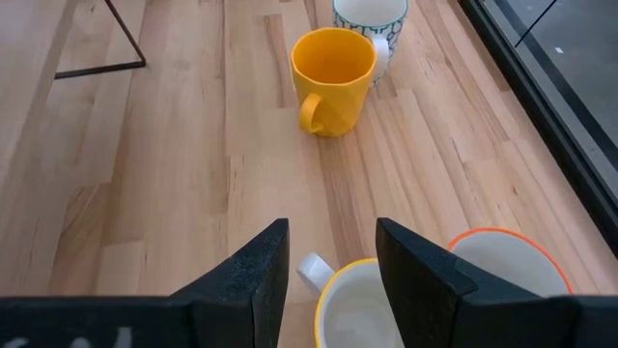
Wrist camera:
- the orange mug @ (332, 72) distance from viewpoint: 14.9 inches
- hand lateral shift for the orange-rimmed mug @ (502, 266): right 5.2 inches
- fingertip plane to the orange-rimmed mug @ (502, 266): 3.8 inches
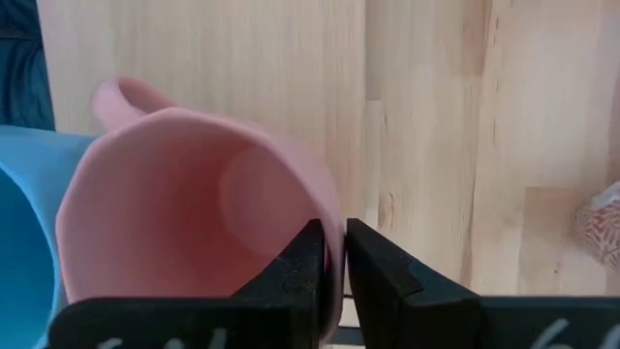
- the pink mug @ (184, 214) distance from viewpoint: 5.7 inches
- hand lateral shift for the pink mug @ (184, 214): left 2.7 inches
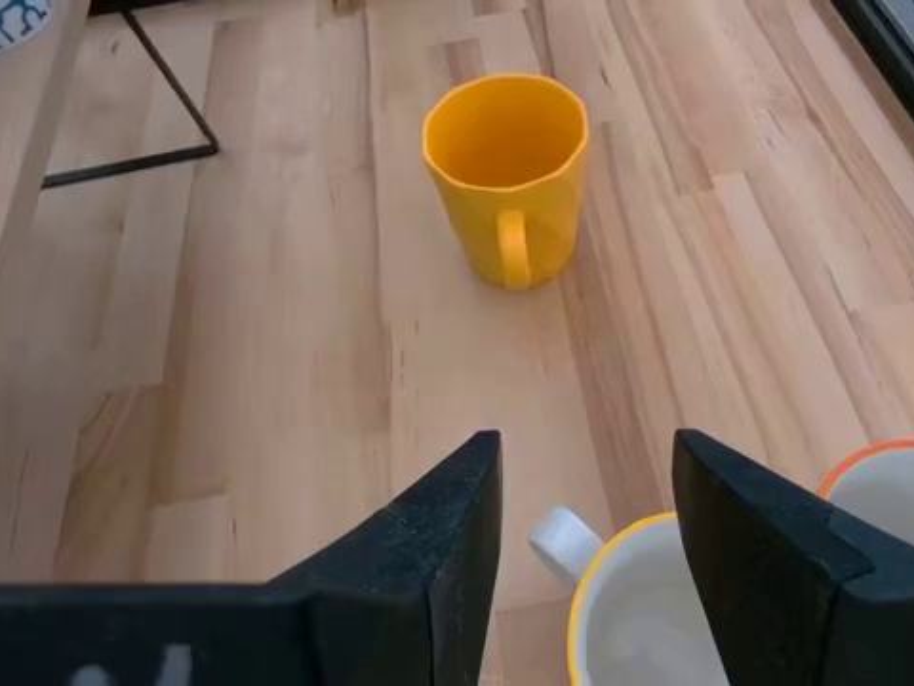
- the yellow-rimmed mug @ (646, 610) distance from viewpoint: 11.6 inches
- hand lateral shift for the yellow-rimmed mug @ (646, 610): right 1.6 inches
